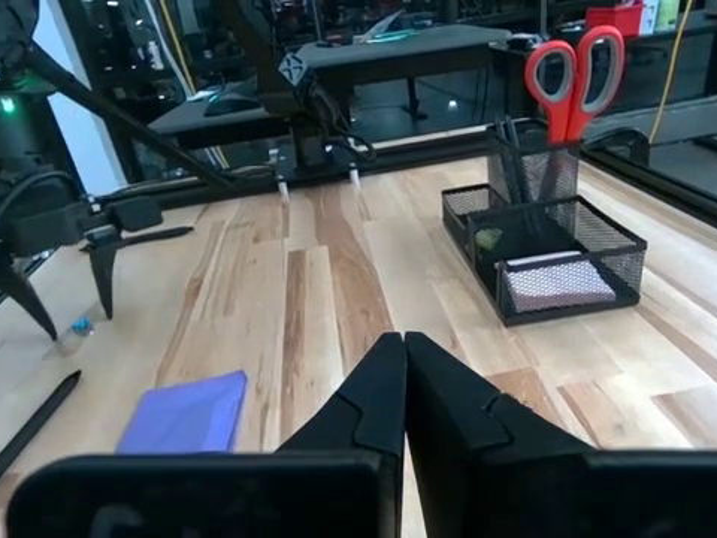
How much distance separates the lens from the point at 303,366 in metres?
0.35

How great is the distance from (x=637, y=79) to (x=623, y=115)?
277mm

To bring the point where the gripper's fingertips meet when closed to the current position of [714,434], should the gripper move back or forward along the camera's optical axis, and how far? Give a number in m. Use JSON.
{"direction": "forward", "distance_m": 0.150}

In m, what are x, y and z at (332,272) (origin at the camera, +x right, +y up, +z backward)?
(-0.025, -0.004, -0.471)

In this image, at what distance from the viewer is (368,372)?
0.08 metres

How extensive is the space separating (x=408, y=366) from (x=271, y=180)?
2.119 feet

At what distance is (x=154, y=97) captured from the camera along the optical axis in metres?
3.10

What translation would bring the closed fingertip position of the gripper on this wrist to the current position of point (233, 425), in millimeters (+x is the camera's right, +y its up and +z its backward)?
(-90, -81, -198)

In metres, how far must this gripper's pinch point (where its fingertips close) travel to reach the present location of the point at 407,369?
0.03

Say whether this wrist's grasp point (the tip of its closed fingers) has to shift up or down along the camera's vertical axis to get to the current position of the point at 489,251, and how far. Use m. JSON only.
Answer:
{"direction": "up", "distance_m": 0.034}

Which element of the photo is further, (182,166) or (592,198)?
(182,166)

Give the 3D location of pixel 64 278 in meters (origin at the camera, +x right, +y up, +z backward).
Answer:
(-0.326, -0.011, -0.533)

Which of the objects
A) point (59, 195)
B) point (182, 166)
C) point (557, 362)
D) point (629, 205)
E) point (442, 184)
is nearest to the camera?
point (557, 362)

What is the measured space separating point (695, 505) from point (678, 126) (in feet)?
13.15

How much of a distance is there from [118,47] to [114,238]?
317.4 centimetres

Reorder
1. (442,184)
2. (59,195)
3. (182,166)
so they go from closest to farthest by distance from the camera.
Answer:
(59,195) → (442,184) → (182,166)

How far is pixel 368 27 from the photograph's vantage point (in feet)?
4.12

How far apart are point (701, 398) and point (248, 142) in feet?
2.65

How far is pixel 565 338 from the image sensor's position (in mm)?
343

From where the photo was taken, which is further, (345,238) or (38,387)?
(345,238)

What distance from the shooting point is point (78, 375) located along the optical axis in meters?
0.37

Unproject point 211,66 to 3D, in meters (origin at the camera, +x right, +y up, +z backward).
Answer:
(-0.915, 1.259, -2.986)

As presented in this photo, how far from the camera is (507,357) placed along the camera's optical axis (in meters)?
0.33

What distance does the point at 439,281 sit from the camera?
16.94 inches

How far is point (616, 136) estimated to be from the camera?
0.62 m

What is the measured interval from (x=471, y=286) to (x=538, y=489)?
0.39 meters

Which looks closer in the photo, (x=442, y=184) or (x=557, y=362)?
(x=557, y=362)
